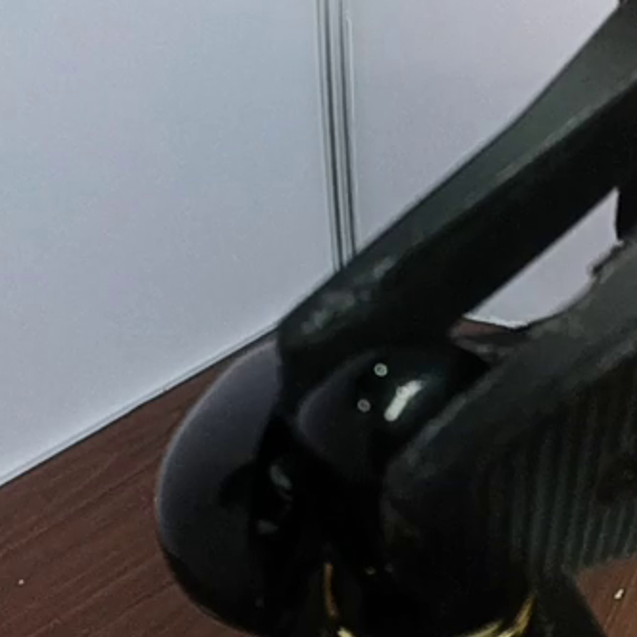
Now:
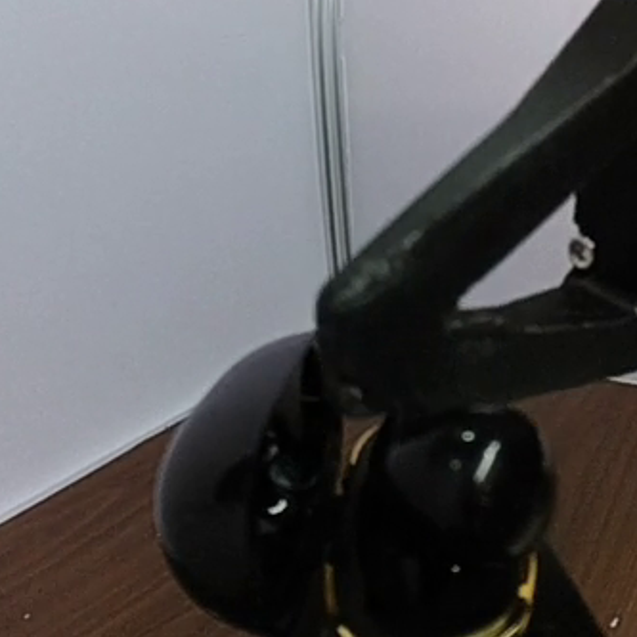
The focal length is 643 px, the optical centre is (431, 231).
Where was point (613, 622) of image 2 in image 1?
[617, 594]
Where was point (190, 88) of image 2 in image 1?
[194, 47]
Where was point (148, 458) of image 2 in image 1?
[147, 420]
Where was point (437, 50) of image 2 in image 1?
[444, 12]
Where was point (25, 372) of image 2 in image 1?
[24, 333]
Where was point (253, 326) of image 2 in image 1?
[255, 288]
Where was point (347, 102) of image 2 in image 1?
[352, 63]
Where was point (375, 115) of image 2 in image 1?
[381, 77]
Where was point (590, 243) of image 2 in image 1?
moved
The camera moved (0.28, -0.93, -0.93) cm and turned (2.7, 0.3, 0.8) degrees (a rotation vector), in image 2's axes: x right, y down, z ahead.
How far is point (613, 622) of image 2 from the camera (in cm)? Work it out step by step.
Same point in image 1: (617, 594)
Lens distortion: too large to triangulate
Depth by eye ~ 39.1 cm
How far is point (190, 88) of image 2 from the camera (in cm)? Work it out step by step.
Same point in image 1: (194, 47)
Lens distortion: too large to triangulate
Depth by eye ~ 71.0 cm
